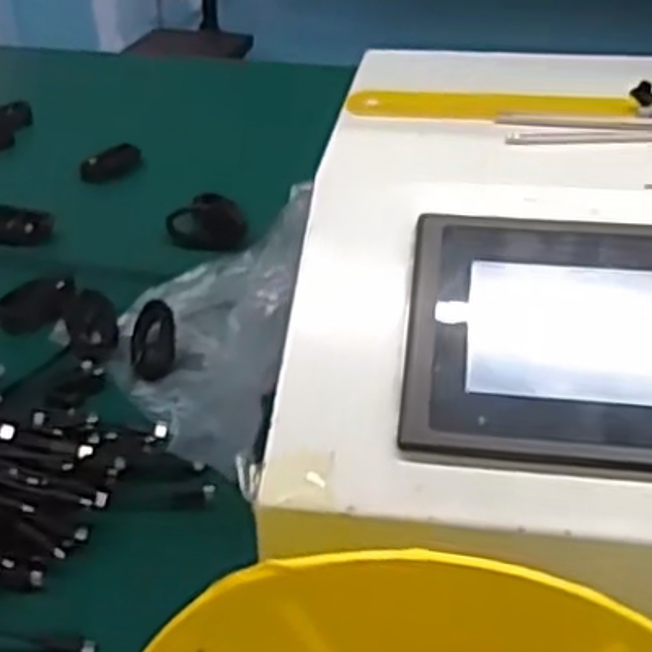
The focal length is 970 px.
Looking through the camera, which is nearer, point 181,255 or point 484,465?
point 484,465

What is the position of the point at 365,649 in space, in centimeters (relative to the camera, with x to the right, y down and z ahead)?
(1.2, 9.3, 29.3)

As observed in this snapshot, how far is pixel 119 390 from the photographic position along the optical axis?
29.01 inches

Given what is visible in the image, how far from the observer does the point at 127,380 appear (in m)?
0.747

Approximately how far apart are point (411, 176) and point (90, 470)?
0.346 meters

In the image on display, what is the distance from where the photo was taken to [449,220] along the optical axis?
377 millimetres

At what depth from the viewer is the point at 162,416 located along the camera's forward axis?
713 mm

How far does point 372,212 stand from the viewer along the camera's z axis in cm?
38.2

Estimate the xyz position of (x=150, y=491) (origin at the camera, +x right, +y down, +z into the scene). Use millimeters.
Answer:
(-111, 104, 634)

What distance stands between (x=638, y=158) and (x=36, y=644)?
0.417 meters

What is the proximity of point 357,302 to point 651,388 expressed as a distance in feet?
0.351

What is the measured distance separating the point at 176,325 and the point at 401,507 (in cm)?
47.9

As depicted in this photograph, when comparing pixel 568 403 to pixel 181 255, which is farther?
pixel 181 255

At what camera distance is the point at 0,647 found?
1.838 feet

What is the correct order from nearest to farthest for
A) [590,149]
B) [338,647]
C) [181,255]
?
[338,647] < [590,149] < [181,255]

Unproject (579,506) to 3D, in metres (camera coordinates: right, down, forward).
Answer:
(0.081, 0.057, 0.318)

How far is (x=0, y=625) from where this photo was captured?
0.571 m

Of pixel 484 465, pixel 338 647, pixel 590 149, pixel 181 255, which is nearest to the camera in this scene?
pixel 338 647

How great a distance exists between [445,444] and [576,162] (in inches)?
5.61

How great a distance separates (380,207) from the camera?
15.04 inches

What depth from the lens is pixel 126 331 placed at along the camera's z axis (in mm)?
788

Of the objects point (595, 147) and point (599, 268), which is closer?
point (599, 268)

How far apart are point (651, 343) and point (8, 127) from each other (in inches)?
37.60
